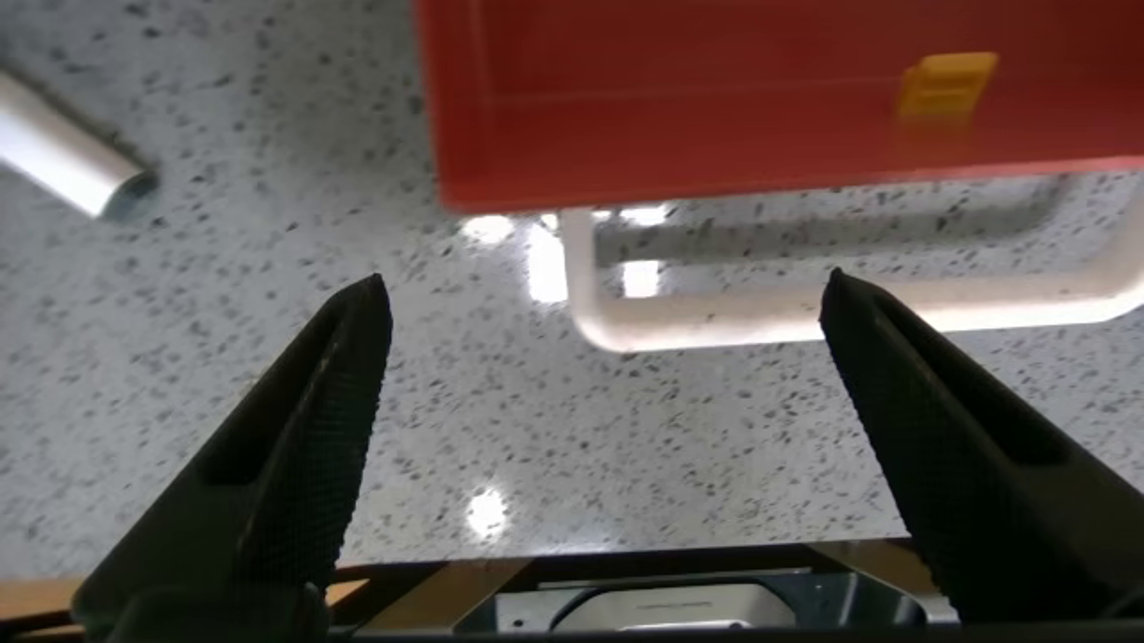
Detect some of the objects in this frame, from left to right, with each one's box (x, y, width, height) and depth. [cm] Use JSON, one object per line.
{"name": "white cylinder", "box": [0, 71, 147, 147], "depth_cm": 12.9}
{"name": "red plastic box", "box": [418, 0, 726, 213], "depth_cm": 14.2}
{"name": "yellow plastic block", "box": [897, 52, 102, 66], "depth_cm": 10.9}

